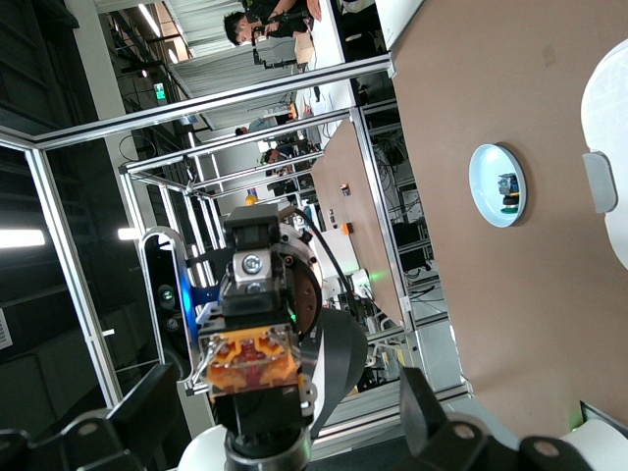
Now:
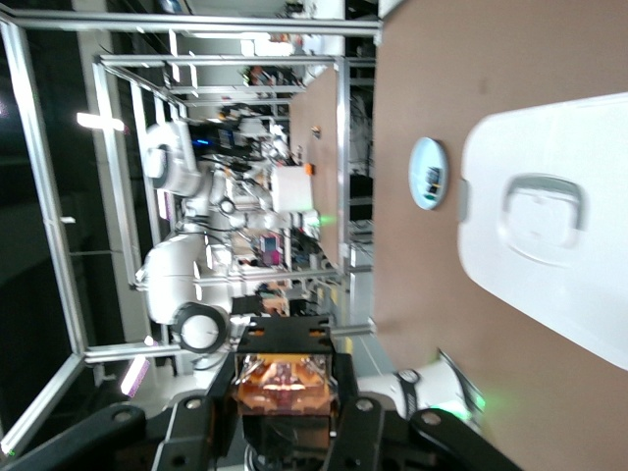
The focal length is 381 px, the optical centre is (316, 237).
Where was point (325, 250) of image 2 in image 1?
[383, 309]
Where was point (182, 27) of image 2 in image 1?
[194, 110]
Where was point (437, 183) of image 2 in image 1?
[513, 190]
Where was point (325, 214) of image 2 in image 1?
[374, 270]
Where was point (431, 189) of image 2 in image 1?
[508, 200]
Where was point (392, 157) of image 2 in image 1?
[441, 184]
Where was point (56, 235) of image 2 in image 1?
[98, 351]
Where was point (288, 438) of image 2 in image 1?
moved
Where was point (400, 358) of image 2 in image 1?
[521, 422]
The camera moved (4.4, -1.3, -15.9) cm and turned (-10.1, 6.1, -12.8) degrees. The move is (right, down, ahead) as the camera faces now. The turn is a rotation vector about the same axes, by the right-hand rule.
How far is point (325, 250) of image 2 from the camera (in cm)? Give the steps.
Match in image 1: (383, 309)
Lens distortion: small
With the camera's turn undone = (383, 309) rotated by (10.1, -6.1, 12.8) degrees = (331, 249)
Parallax in x = 331 − 325 = 6 px, too small to triangulate
Depth ≈ 256.8 cm
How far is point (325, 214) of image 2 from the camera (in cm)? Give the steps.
Match in image 1: (374, 270)
Lens distortion: small
With the camera's turn undone = (374, 270) rotated by (10.1, -6.1, 12.8) degrees = (332, 211)
Parallax in x = 332 − 325 = 7 px, too small to triangulate
Depth ≈ 250.4 cm
